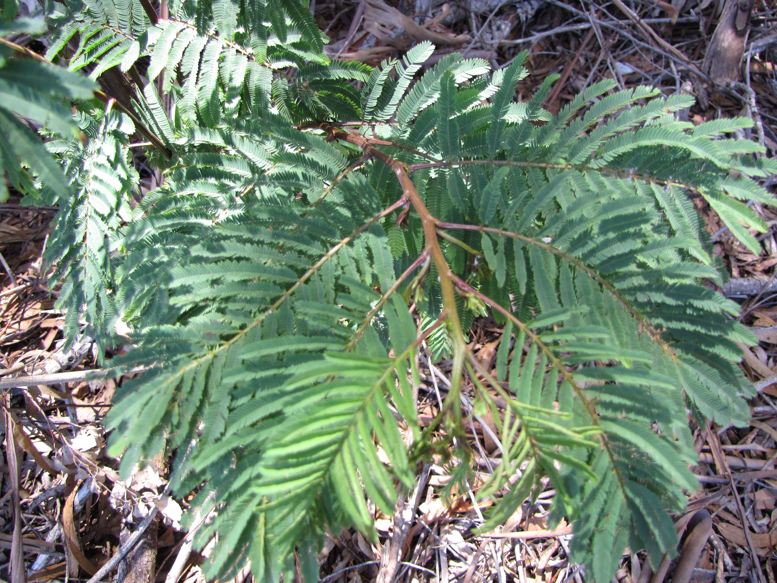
**What depth does the camera see the green young stem @ 551,167 at?**
about 12.5 inches

